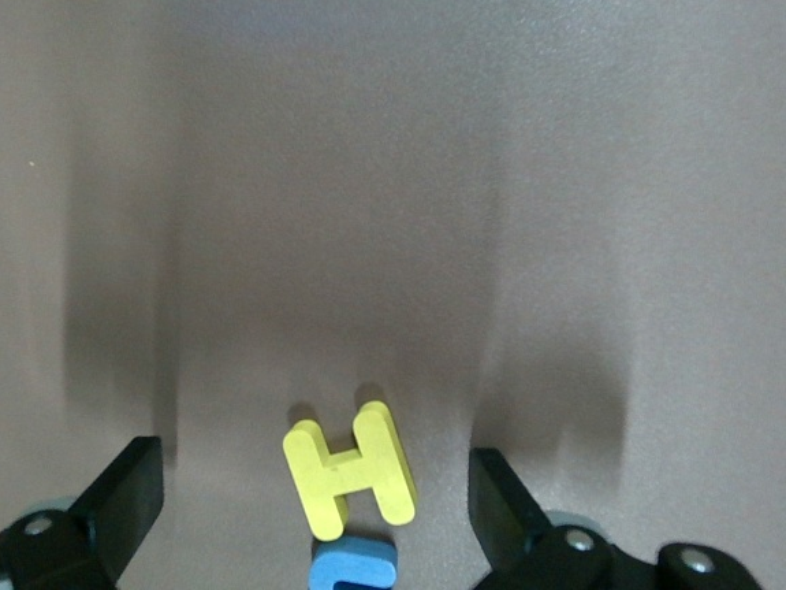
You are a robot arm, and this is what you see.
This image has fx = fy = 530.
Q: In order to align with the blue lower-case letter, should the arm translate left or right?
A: Right
